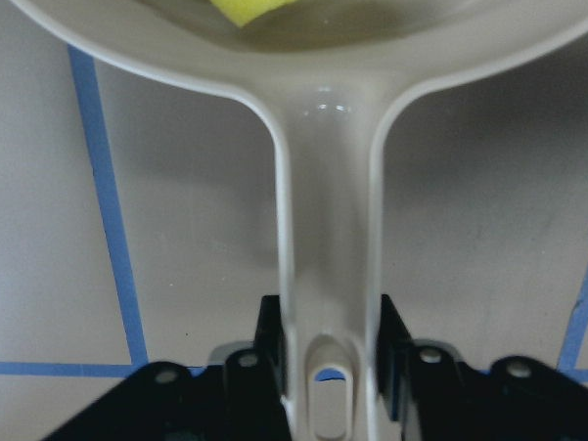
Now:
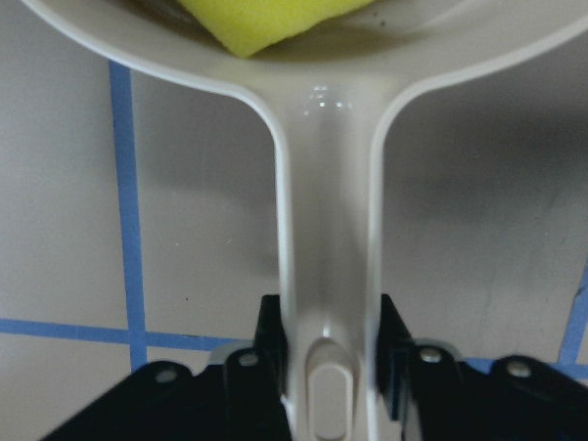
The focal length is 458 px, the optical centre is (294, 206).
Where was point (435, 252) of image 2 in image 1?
[432, 273]
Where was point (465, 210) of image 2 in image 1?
[461, 232]
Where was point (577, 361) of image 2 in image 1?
[576, 366]
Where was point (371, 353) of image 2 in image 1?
moved
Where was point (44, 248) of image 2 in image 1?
[36, 286]
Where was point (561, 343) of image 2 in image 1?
[559, 352]
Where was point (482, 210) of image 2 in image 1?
[479, 231]
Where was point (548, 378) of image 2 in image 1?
on the gripper
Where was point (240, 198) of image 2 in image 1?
[230, 230]
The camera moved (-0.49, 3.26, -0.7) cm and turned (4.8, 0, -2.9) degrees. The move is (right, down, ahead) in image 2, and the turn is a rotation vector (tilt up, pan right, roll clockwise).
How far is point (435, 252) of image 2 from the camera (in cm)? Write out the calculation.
Match in image 1: (432, 273)
Lens distortion: small
Without the rotation = (432, 273) rotated by (-4.8, 0, 2.9) degrees = (430, 320)
Disparity in y = 320 − 252 = 68 px
Pixels from centre = 320 − 206 = 114 px
Depth = (focal length × move down − pixels from centre × move ahead) / disparity = (458 × 3.26 − 114 × (-0.7)) / 68 = (1493.08 − (-79.8)) / 68 = 1572.88 / 68 = 23.1 cm
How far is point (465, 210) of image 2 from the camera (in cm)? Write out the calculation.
Match in image 1: (461, 232)
Lens distortion: small
Without the rotation = (461, 232) rotated by (-4.8, 0, 2.9) degrees = (460, 279)
Disparity in y = 279 − 210 = 69 px
Pixels from centre = 279 − 206 = 73 px
Depth = (focal length × move down − pixels from centre × move ahead) / disparity = (458 × 3.26 − 73 × (-0.7)) / 69 = (1493.08 − (-51.1)) / 69 = 1544.18 / 69 = 22.4 cm
